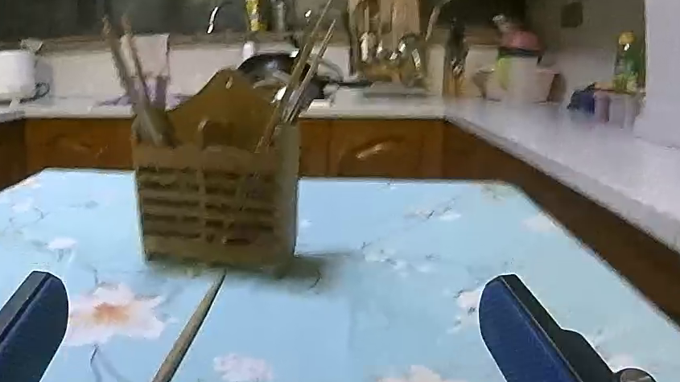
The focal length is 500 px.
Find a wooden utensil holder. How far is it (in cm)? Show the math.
Position in the image: (221, 206)
Opposite edges: (216, 146), (227, 264)
Apparent size = √((227 - 216)² + (264 - 146)²) = 119 px
Actual size ≈ 11.1 cm
Depth = focal length × actual size / apparent size = 500 × 11.1 / 119 = 46.6 cm
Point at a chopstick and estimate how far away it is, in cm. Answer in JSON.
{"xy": [186, 337], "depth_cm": 32.6}
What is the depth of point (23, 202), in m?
0.647
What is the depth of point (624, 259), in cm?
44.4
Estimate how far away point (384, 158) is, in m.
1.476
